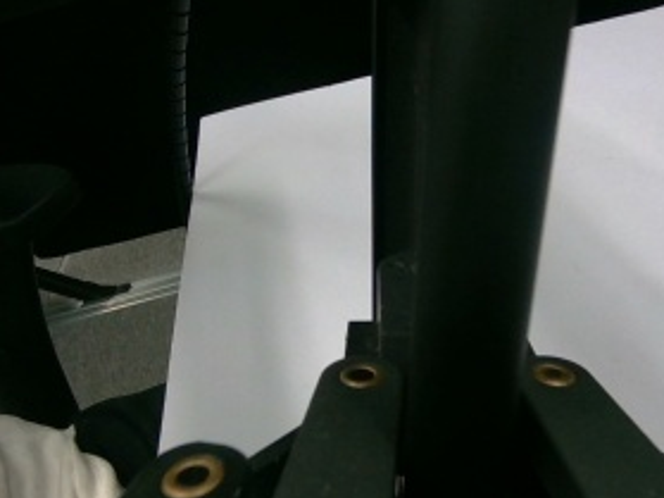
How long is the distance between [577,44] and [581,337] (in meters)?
0.374

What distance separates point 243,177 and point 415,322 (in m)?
0.348

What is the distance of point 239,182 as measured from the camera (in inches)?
15.29

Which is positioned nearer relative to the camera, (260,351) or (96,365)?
(260,351)

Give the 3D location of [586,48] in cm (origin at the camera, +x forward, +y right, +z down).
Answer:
(45.6, 23.4, -18.4)

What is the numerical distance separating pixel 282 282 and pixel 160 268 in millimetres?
1237

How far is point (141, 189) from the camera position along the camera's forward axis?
96.3cm

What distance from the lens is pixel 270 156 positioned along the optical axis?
0.414 m

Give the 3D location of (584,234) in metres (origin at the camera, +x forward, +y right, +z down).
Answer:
(0.254, 0.130, -0.008)

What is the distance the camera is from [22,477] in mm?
279

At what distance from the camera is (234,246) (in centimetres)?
32.1

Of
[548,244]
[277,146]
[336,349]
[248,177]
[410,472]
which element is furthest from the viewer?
[277,146]

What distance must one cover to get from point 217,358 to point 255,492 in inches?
7.42

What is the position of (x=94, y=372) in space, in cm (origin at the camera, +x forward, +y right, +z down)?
(117.5, -51.5, 27.1)

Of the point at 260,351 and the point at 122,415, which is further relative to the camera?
the point at 122,415

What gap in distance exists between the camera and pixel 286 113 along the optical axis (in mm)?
481

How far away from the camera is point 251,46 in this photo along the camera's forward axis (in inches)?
34.51

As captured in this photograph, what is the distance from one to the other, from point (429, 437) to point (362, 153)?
1.092 ft

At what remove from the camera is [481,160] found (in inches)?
1.92

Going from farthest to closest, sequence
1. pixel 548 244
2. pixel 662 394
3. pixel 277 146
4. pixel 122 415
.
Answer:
pixel 277 146
pixel 122 415
pixel 548 244
pixel 662 394

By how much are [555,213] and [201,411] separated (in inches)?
8.05

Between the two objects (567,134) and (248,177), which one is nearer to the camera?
(567,134)

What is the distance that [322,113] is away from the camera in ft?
1.519
